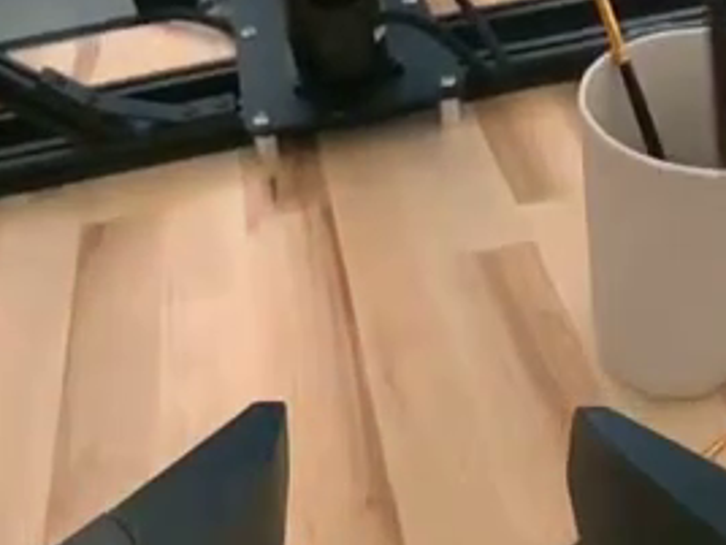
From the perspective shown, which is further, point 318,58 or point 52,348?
point 318,58

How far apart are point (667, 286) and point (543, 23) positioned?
294 millimetres

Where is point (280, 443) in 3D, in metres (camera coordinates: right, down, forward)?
(-0.010, 0.020, 0.100)

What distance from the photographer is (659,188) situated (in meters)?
0.27

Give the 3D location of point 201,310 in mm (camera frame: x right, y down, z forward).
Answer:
(-78, 19, 424)

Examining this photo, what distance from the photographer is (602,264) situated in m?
0.32

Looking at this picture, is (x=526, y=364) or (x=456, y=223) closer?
(x=526, y=364)

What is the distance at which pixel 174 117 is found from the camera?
0.51m

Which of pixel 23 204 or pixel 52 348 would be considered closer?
pixel 52 348

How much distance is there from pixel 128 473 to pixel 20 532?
0.05m

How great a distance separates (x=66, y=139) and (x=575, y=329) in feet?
1.02

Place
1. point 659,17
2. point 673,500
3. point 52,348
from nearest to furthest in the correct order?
point 673,500, point 52,348, point 659,17

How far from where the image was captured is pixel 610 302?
0.33 m

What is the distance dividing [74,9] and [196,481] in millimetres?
2670

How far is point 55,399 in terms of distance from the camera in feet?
1.29

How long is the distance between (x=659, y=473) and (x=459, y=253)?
0.35 meters

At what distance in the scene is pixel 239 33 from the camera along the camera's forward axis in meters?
0.57

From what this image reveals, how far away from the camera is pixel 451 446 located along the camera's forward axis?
0.35m

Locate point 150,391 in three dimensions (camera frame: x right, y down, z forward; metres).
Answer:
(-0.095, 0.054, 0.389)

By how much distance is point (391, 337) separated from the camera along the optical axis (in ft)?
1.29

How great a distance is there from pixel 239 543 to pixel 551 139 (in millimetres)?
437

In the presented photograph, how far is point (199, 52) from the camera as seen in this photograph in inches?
23.75

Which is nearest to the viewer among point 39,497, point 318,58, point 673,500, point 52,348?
point 673,500
